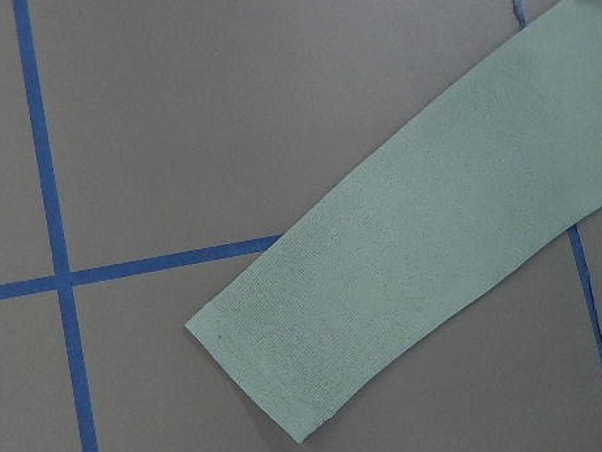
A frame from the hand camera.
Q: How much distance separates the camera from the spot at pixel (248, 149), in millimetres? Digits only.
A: 463
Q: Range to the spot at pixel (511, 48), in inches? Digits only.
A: 20.3
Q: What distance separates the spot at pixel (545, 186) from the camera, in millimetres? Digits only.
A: 501
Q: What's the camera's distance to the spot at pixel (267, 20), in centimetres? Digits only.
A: 48.2
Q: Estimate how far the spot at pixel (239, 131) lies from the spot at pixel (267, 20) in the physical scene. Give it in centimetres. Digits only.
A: 9.4
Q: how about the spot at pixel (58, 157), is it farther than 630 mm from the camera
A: no
